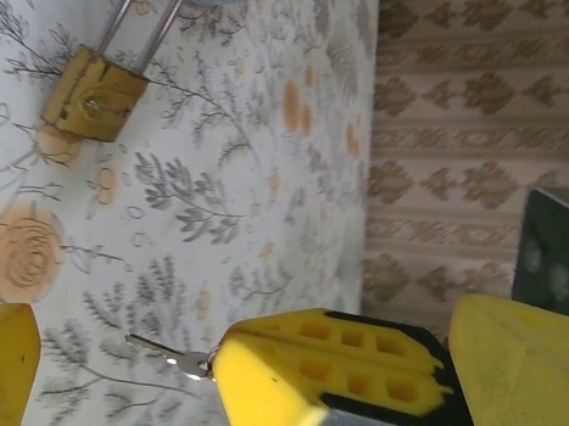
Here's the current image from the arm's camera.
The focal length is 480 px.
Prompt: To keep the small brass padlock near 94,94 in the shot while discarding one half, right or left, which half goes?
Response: right

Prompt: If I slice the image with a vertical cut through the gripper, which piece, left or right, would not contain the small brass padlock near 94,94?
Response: right

